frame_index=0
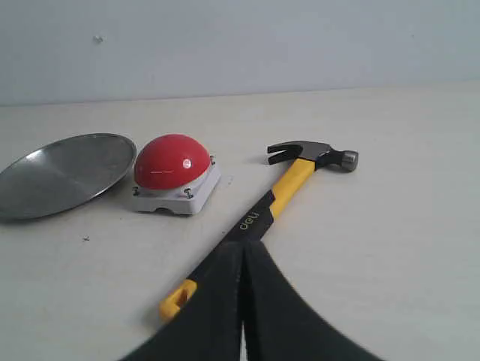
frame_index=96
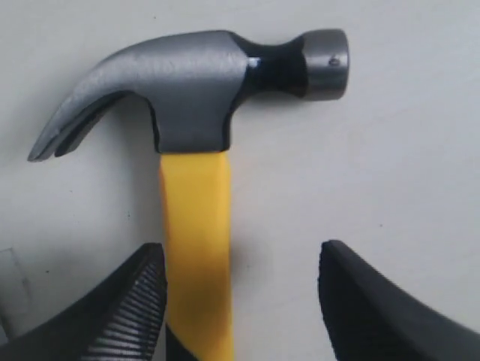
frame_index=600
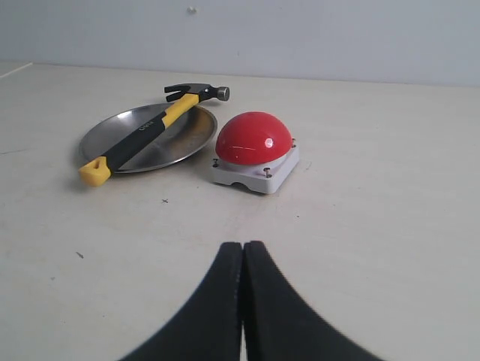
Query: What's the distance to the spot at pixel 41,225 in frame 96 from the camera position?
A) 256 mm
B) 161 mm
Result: B) 161 mm
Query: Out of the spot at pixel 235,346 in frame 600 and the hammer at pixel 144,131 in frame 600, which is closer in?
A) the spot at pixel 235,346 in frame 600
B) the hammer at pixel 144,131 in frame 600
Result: A) the spot at pixel 235,346 in frame 600
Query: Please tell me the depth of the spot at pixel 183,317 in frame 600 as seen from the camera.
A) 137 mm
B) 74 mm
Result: B) 74 mm
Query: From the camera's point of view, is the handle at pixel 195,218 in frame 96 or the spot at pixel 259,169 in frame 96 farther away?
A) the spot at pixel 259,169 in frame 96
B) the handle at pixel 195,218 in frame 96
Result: A) the spot at pixel 259,169 in frame 96
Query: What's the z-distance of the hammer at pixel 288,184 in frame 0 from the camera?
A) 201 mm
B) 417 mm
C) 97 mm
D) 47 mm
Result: B) 417 mm
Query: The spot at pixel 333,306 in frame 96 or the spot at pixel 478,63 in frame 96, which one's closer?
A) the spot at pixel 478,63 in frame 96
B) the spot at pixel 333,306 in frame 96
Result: B) the spot at pixel 333,306 in frame 96
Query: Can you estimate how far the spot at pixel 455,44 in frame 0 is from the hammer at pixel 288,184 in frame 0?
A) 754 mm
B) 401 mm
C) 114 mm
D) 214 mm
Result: B) 401 mm
